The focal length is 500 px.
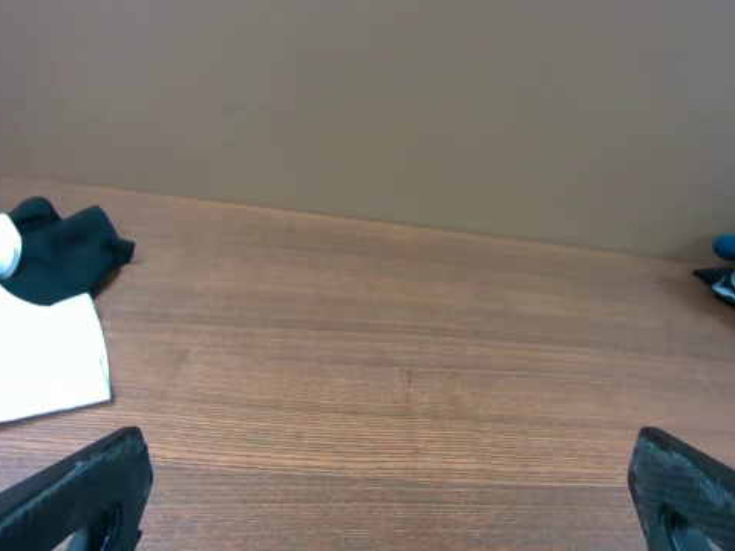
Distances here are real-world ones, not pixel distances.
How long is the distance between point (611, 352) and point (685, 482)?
1.375 ft

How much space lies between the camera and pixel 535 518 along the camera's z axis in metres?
0.29

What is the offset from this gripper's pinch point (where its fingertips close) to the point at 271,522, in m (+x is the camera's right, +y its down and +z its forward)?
(-0.055, 0.096, 0.168)

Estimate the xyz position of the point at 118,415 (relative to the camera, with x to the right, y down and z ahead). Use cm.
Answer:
(-15.1, 8.6, 31.0)

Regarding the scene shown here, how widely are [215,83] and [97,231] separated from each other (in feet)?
0.66

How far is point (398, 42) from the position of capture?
0.51 metres

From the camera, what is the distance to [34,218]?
0.44 m

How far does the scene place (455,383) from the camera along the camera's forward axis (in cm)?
38.2

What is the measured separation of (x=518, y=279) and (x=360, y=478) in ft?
1.08

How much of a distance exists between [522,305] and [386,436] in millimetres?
243

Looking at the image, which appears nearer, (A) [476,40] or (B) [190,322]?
(B) [190,322]

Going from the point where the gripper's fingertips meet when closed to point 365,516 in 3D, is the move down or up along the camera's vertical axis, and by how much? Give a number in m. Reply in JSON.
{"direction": "down", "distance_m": 0.099}

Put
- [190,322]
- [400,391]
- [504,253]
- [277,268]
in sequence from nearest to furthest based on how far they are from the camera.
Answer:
[400,391] → [190,322] → [277,268] → [504,253]

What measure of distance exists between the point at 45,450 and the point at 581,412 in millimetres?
355

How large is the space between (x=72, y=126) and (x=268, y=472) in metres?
0.46

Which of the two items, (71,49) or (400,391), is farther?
(71,49)

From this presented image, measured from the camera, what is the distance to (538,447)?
1.100 feet

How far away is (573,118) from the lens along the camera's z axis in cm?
56.3

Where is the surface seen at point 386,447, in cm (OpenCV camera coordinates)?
(1.3, 11.0, 31.7)

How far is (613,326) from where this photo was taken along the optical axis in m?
0.49

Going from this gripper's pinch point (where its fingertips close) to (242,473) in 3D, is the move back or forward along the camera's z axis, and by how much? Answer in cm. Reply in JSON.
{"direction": "forward", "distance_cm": 19.2}

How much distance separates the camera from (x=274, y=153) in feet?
1.90

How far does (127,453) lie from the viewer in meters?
0.09

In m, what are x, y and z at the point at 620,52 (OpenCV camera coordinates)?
(0.276, -0.243, 0.523)

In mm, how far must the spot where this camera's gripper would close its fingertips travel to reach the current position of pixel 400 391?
275

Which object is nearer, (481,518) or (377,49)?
(481,518)

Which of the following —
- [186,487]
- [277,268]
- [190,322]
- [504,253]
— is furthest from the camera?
[504,253]
